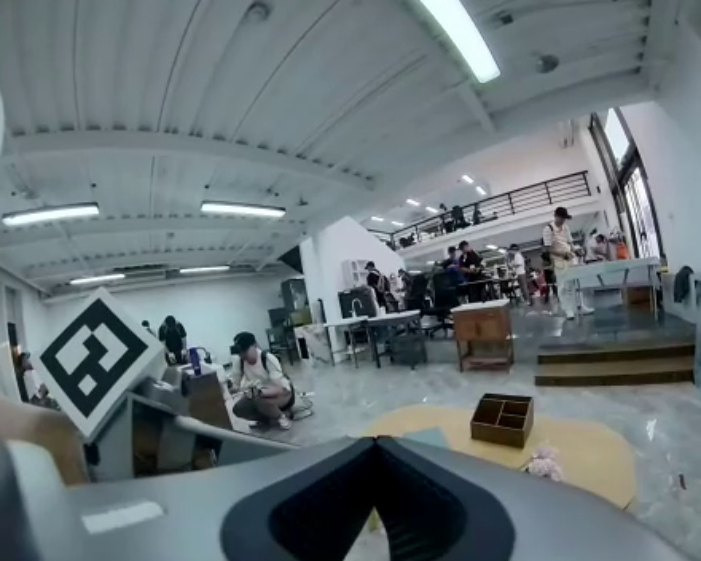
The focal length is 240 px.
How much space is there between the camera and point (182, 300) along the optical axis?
4.553 meters

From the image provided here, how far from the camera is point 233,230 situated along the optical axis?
4.078m

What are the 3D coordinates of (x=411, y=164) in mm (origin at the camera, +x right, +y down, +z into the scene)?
(803, -1601, 3132)

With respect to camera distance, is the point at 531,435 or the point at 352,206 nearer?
the point at 531,435

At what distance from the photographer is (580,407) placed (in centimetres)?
108.9

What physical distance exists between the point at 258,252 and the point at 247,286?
2.608ft

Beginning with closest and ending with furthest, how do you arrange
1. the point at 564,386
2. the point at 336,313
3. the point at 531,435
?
the point at 531,435 < the point at 564,386 < the point at 336,313

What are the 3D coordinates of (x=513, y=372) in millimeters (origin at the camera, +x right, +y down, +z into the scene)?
(1711, 923, 2050)

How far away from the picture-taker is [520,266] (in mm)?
4550

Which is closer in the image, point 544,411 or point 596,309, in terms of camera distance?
point 544,411

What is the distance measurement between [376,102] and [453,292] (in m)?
2.756

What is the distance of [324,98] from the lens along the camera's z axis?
6.611 feet

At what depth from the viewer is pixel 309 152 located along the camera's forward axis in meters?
2.776

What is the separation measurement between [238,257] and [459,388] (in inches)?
192.13

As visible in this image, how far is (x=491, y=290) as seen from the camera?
153.10 inches

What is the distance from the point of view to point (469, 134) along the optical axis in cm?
250.3

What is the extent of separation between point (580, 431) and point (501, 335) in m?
1.868

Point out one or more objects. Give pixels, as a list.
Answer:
- table [588,458]
